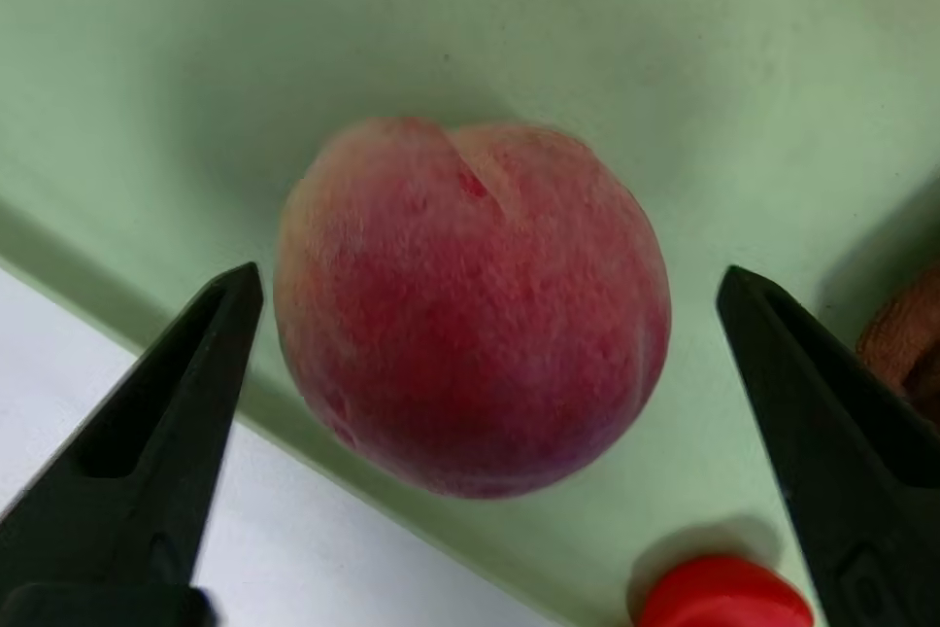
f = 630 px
(1) Which way should the green tray @ (x=93, y=108) slide to get closer to the centre of the photo, right or left?
(a) left (b) right
Solution: (b)
(2) To get the green tray @ (x=93, y=108) centred in the shot as soon as possible, should the camera turn left or right?
(a) left (b) right
Solution: (a)
